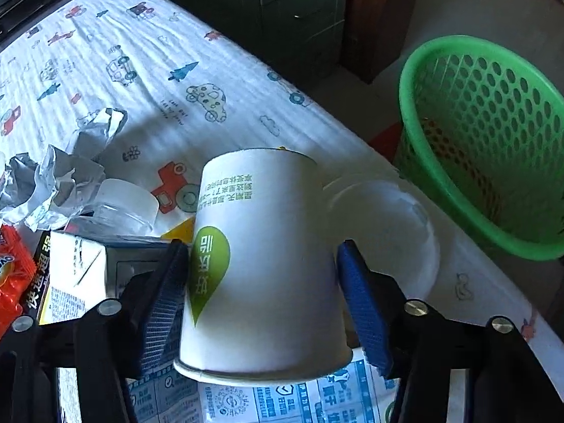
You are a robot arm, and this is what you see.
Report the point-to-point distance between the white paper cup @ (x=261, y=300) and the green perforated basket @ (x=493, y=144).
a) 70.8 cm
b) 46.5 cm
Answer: b
